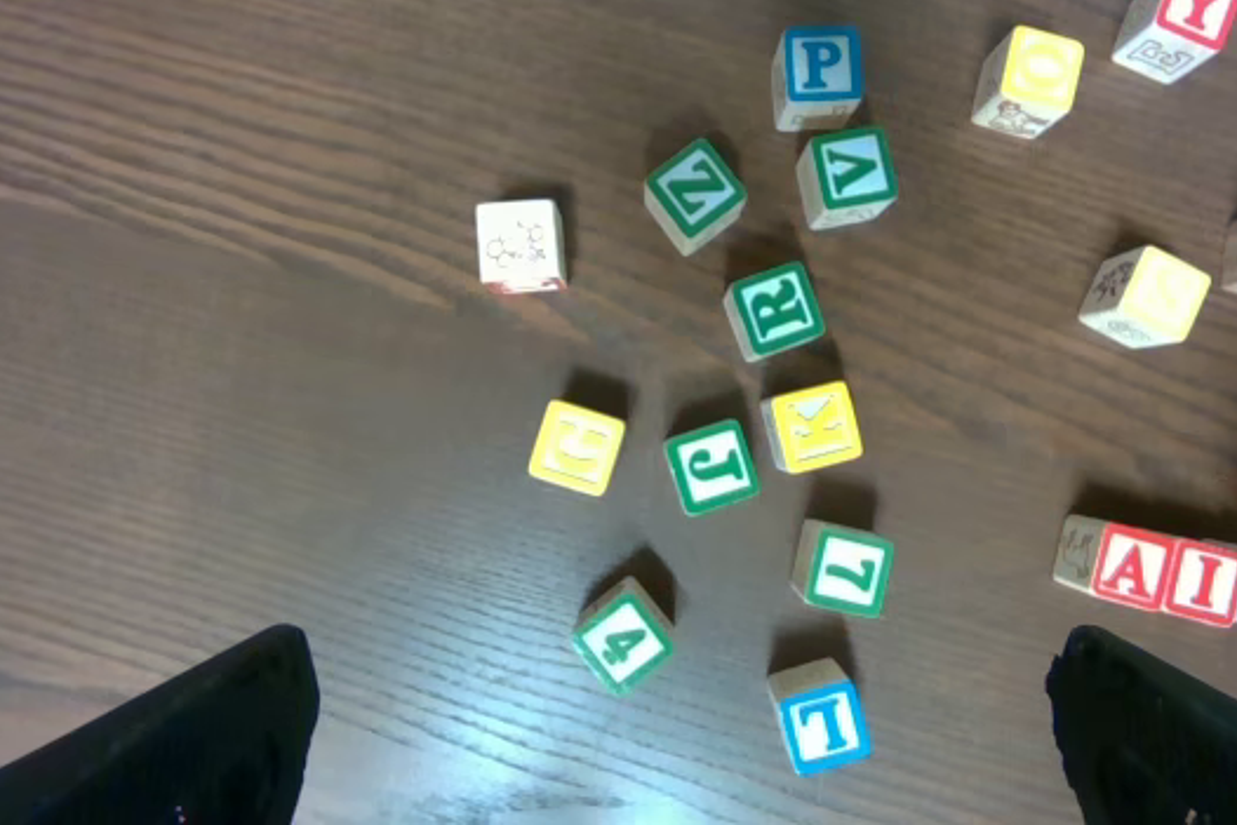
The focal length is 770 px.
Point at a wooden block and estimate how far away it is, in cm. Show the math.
Pixel: (622, 633)
Opposite edges: (588, 666), (658, 610)
Apparent size = √((658 − 588)² + (666 − 610)²) = 90 px
True size ≈ 3.4 cm
Distance = focal length × true size / apparent size = 770 × 3.4 / 90 = 29.1 cm
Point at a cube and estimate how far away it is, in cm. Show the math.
Pixel: (817, 699)
Opposite edges: (782, 727), (859, 704)
Apparent size = √((859 − 782)² + (727 − 704)²) = 80 px
True size ≈ 3.0 cm
Distance = focal length × true size / apparent size = 770 × 3.0 / 80 = 28.9 cm
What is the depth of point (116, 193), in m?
0.32
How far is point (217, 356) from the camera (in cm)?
31.5
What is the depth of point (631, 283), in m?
0.32
